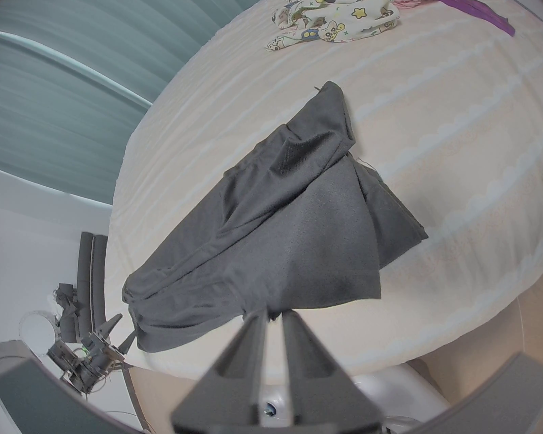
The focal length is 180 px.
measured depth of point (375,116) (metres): 0.170
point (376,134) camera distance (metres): 0.167
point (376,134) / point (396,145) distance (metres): 0.026
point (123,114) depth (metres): 1.118
